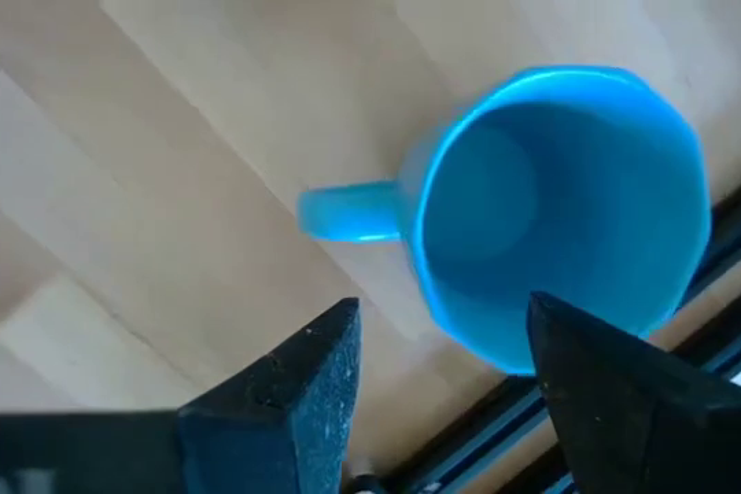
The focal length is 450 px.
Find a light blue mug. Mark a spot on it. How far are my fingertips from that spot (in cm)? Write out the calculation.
Where the fingertips would meet: at (438, 323), depth ≈ 10.9 cm
Light blue mug: at (560, 213), depth ≈ 19.1 cm
Forward = object depth − fingertip depth = 19.1 − 10.9 = 8.2 cm
Right of the fingertips ≈ 6.0 cm
Down from the fingertips ≈ -3.3 cm
Straight-line distance = √(forward² + right² + down²) = √(8.2² + 6.0² + (-3.3)²) = 10.7 cm
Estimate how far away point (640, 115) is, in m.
0.129
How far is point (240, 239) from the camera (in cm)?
20.9
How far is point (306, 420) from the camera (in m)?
0.069
